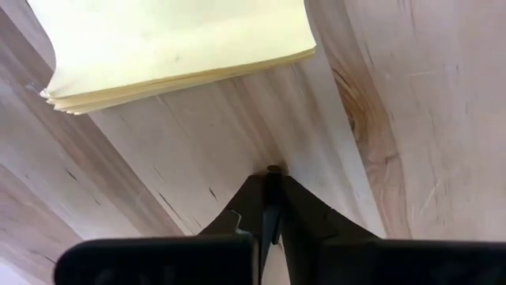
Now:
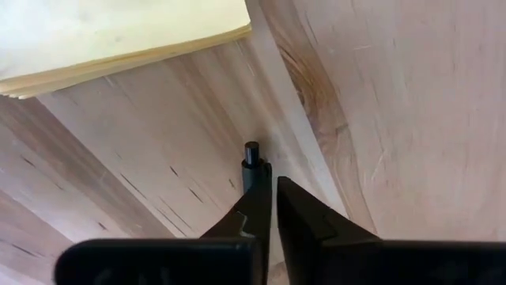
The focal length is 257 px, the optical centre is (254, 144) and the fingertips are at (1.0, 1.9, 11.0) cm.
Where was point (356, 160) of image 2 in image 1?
[405, 192]
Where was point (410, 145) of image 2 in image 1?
[467, 179]
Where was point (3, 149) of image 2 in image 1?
[50, 162]
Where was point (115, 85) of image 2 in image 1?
[163, 104]
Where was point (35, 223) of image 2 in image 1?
[71, 237]
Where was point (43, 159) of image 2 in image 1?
[85, 174]
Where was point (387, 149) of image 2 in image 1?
[440, 182]
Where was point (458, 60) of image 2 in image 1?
out of view
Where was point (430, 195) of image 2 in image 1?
[488, 235]
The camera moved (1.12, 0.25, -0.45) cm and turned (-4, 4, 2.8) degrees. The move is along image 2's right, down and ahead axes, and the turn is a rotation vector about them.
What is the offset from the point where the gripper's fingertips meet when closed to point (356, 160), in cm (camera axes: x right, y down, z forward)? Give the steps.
Match in image 1: (405, 192)
Lens distortion: small
Without the rotation = (405, 192) rotated by (4, -4, -2.8) degrees = (382, 166)
Parallax in x = 382 - 356 = 26 px
Pixels from centre = 382 - 254 = 128 px
Depth = (focal length * move right - pixels from centre * move ahead) / parallax = (257 * 1.12 - 128 * (-0.45)) / 26 = (287.84 - (-57.6)) / 26 = 345.44 / 26 = 13.3 cm
Right of the camera = (x - centre x) * depth / focal length = (356 - 254) * 13.3 / 257 = 5.3 cm
Down from the camera = (y - centre y) * depth / focal length = (160 - 144) * 13.3 / 257 = 0.8 cm
Offset = (right, down, depth) - fingertips = (5.3, 0.8, 13.3) - (1.0, 1.9, 11.0) = (4.3, -1.1, 2.3) cm
If I closed now, would that point be between the fingertips? no
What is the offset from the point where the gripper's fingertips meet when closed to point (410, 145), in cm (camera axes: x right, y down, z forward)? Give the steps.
Match in image 1: (467, 179)
Lens distortion: small
Without the rotation = (467, 179) rotated by (4, -4, -2.8) degrees = (438, 150)
Parallax in x = 438 - 410 = 28 px
Pixels from centre = 438 - 254 = 184 px
Depth = (focal length * move right - pixels from centre * move ahead) / parallax = (257 * 1.12 - 184 * (-0.45)) / 28 = (287.84 - (-82.8)) / 28 = 370.64 / 28 = 13.2 cm
Right of the camera = (x - centre x) * depth / focal length = (410 - 254) * 13.2 / 257 = 8.0 cm
Down from the camera = (y - centre y) * depth / focal length = (145 - 144) * 13.2 / 257 = 0.1 cm
Offset = (right, down, depth) - fingertips = (8.0, 0.1, 13.2) - (1.0, 1.9, 11.0) = (7.0, -1.8, 2.2) cm
If I closed now, would that point be between the fingertips? no
